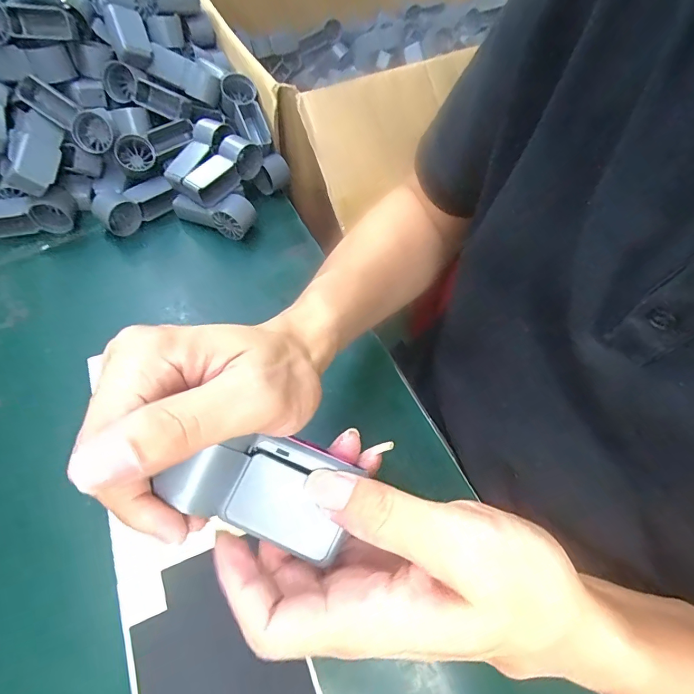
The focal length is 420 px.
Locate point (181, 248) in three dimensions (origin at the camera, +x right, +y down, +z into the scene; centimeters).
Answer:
(-18.2, -10.8, 45.5)

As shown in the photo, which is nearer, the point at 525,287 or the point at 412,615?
the point at 412,615

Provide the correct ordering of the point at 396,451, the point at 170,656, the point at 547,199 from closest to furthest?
the point at 547,199 → the point at 170,656 → the point at 396,451

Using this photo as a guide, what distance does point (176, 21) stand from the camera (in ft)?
1.710

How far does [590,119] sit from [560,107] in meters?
0.017

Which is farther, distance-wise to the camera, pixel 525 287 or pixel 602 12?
pixel 525 287

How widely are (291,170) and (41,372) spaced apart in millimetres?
358

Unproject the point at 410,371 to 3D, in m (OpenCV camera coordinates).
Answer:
(0.061, 0.024, 0.401)

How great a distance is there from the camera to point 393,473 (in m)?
0.367

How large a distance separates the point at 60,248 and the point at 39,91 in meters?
0.166

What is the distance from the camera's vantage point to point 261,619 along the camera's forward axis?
160 mm

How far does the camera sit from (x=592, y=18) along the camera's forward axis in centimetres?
19.1

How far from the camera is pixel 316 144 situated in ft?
1.500

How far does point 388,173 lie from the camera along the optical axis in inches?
19.57

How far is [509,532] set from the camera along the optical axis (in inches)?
6.17

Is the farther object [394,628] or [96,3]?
[96,3]

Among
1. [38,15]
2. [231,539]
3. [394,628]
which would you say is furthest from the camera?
[38,15]

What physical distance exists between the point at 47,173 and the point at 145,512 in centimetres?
45.2

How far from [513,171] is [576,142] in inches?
1.55

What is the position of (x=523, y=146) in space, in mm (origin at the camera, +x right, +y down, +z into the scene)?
(100, -114, 236)

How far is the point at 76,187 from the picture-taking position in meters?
0.466

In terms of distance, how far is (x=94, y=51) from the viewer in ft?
1.556

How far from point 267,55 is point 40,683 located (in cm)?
94.2
